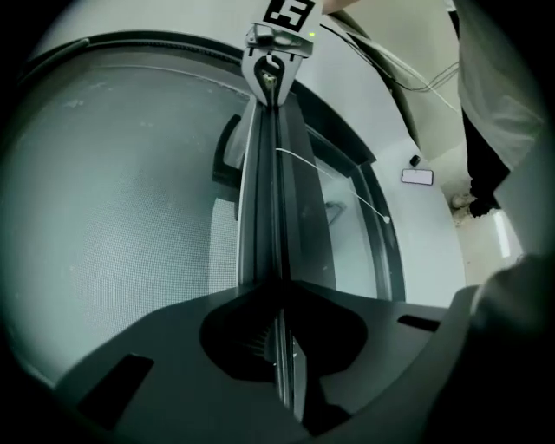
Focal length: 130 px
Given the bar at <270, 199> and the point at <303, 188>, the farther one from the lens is the point at <303, 188>.
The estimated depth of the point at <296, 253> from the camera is 119mm.
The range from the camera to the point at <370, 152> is 567mm.
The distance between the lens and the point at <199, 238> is 146mm.
